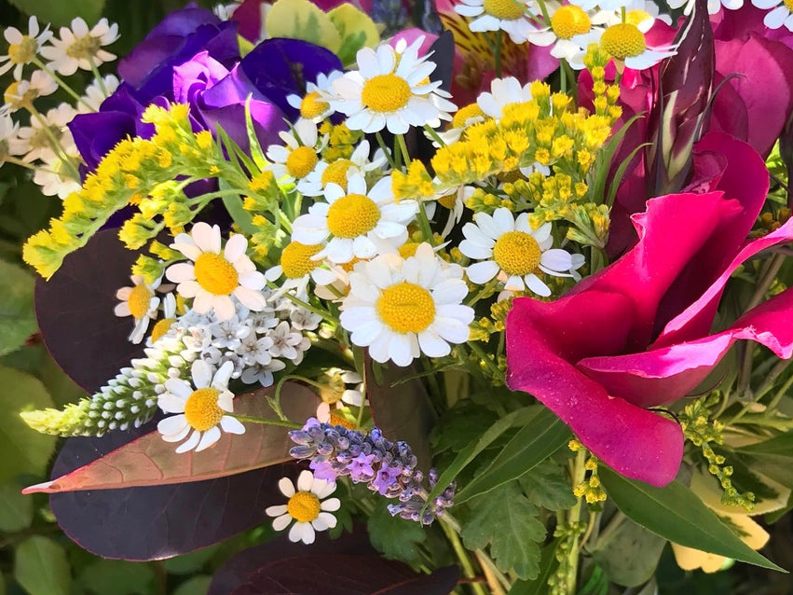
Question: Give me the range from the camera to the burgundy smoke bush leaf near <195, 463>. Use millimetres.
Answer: ~378 mm

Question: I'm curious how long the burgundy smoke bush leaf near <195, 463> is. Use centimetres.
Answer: ~7.5 cm

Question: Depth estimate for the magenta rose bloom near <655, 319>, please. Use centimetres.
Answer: ~34.9 cm

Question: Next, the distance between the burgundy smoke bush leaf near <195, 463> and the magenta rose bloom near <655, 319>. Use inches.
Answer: ~4.8 in

